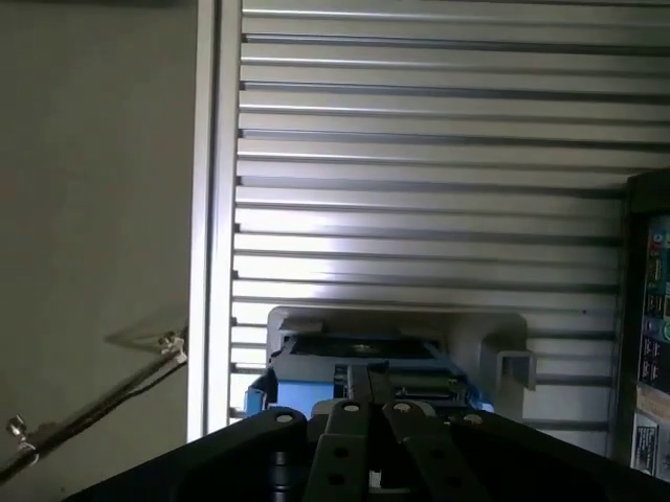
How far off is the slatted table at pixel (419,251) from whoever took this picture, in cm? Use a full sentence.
From the lens, the slatted table at pixel (419,251) is about 34.7 cm away.
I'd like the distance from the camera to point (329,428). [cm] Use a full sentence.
The range from the camera to point (329,428) is 9.8 cm.
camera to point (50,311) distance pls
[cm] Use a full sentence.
The range from the camera to point (50,311) is 117.6 cm.
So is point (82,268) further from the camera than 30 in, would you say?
Yes.
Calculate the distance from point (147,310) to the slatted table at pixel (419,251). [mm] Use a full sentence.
Measured in 3D, the distance from point (147,310) to the slatted table at pixel (419,251) is 1039 mm.
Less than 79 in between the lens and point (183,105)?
Yes.
